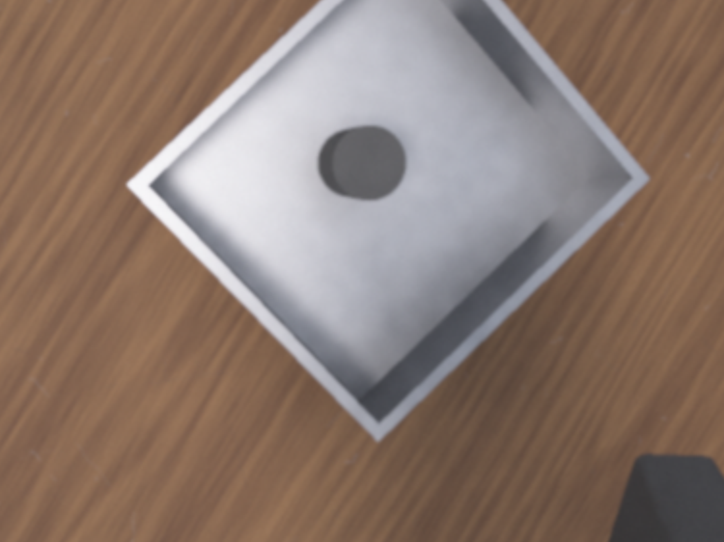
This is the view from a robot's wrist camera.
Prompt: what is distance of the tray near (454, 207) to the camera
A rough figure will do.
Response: Approximately 15 inches.

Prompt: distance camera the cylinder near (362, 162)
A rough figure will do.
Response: I'd estimate 14 inches.

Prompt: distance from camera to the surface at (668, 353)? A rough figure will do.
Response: Estimated at 17 inches.

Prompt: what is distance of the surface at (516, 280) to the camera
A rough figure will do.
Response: Depth: 15 inches.

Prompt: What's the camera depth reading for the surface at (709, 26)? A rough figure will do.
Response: Its depth is about 16 inches.

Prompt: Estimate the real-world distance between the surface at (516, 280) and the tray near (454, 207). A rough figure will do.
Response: I'd say 2 inches.

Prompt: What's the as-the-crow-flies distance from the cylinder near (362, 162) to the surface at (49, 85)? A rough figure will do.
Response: 5 inches or so.

